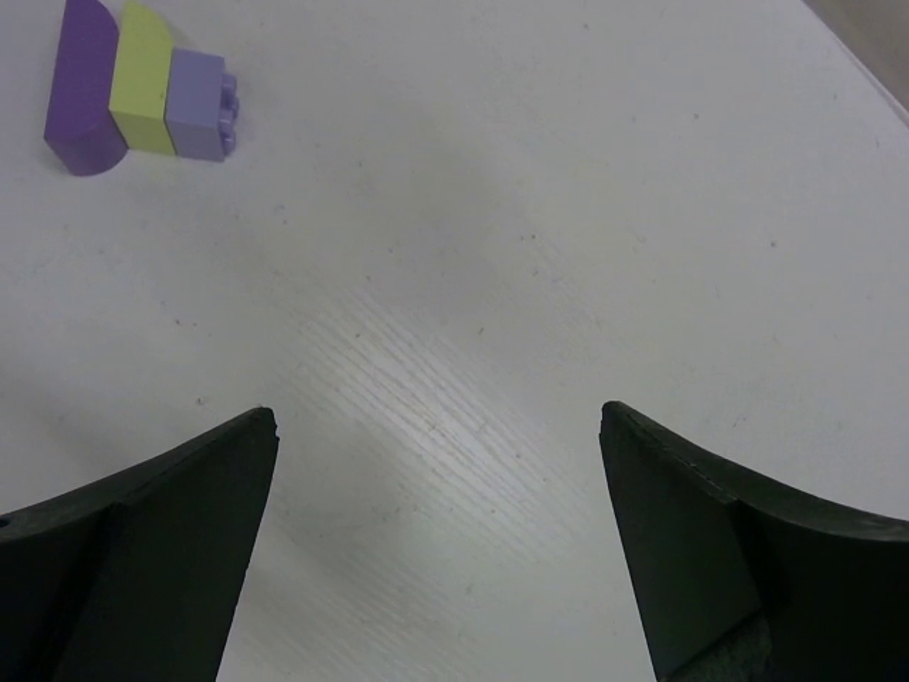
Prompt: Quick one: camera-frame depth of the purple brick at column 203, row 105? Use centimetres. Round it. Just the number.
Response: 22

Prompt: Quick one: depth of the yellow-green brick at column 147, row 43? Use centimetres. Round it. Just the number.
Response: 22

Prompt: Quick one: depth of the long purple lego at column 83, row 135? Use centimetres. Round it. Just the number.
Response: 21

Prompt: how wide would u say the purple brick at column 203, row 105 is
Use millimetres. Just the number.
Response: 28

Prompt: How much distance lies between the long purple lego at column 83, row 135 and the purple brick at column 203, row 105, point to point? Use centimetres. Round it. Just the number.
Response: 4

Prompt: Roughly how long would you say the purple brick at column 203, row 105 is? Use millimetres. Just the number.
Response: 42

